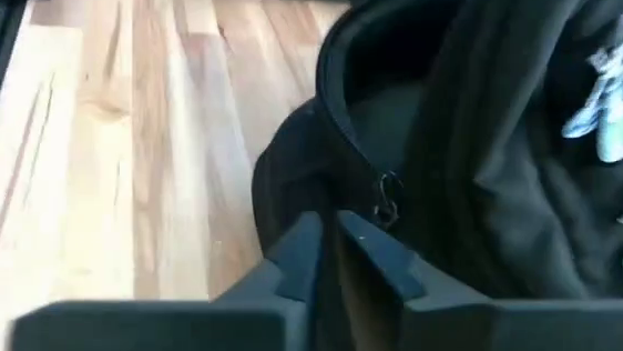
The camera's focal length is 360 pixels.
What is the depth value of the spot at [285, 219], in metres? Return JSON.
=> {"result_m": 0.218}
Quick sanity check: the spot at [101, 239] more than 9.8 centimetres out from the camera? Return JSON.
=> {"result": true}
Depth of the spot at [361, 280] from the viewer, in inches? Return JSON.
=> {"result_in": 3.2}
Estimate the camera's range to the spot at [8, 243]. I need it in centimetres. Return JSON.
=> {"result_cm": 21.1}
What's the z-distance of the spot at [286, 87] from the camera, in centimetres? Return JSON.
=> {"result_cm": 37.5}
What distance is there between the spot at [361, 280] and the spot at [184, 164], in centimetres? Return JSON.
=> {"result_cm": 23.4}
